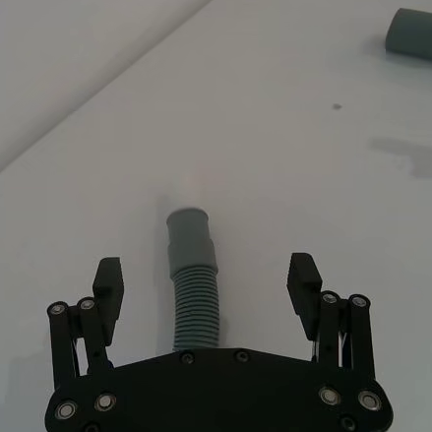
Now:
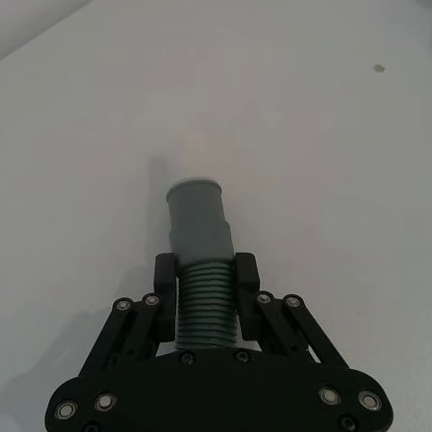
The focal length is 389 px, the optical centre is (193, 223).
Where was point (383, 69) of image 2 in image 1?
[340, 107]
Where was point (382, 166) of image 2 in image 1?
[342, 183]
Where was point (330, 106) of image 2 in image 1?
[298, 142]
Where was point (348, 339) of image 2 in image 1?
hidden
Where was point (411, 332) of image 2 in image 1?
[374, 306]
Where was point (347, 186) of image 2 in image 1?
[316, 201]
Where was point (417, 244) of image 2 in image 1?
[374, 239]
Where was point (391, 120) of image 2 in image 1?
[347, 147]
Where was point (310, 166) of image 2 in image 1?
[286, 189]
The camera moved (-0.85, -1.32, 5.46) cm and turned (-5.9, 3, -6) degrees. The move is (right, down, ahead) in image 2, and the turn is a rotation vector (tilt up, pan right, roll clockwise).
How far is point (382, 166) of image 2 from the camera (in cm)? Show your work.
Match in image 1: (342, 183)
Lens distortion: small
Corrected for the turn = (342, 183) rotated by (5.9, -3, 6) degrees = (326, 158)
Disparity in x = 326 − 382 = -56 px
Pixels from centre = 326 − 193 = 133 px
Depth = (focal length × move right − pixels from centre × move ahead) ÷ disparity = (389 × (-0.85) − 133 × 5.46) ÷ (-56) = (-330.65 − 726.18) ÷ (-56) = -1056.83 ÷ (-56) = 18.9 cm
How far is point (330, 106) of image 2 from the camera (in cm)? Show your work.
Match in image 1: (298, 142)
Lens distortion: small
Corrected for the turn = (298, 142) rotated by (5.9, -3, 6) degrees = (289, 111)
Disparity in x = 289 − 330 = -41 px
Pixels from centre = 289 − 193 = 96 px
Depth = (focal length × move right − pixels from centre × move ahead) ÷ disparity = (389 × (-0.85) − 96 × 5.46) ÷ (-41) = (-330.65 − 524.16) ÷ (-41) = -854.81 ÷ (-41) = 20.8 cm
